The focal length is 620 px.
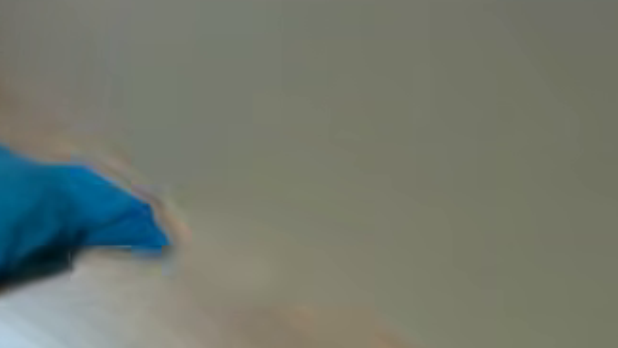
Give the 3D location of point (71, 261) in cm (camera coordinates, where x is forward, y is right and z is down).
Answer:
(69.9, -25.9, 9.8)

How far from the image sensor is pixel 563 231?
20.33 inches

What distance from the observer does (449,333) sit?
2.053 feet

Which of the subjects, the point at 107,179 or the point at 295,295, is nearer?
the point at 295,295

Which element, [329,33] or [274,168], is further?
[274,168]

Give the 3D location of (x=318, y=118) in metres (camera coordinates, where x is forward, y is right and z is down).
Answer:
(0.629, 0.012, -0.054)

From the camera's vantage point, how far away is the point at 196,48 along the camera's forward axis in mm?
692

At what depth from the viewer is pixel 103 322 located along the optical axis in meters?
0.636

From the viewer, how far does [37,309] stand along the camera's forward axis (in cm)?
63.2

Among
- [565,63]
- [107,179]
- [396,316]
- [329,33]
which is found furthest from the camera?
[107,179]

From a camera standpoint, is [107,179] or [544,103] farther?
[107,179]

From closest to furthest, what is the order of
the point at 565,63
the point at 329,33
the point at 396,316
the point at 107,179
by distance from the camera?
1. the point at 565,63
2. the point at 329,33
3. the point at 396,316
4. the point at 107,179

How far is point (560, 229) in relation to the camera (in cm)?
51.9

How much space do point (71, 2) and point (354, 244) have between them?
450 millimetres

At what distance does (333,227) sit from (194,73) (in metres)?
0.229

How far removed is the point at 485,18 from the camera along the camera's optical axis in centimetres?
49.7

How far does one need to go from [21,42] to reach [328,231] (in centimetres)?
50.5

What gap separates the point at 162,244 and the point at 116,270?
62 millimetres

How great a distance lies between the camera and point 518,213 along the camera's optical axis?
0.537 m

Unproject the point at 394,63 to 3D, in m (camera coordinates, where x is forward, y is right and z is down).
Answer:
(0.559, 0.079, -0.098)

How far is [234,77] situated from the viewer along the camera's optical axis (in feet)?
2.211

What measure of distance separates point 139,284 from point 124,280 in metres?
0.017

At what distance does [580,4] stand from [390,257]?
0.306 m
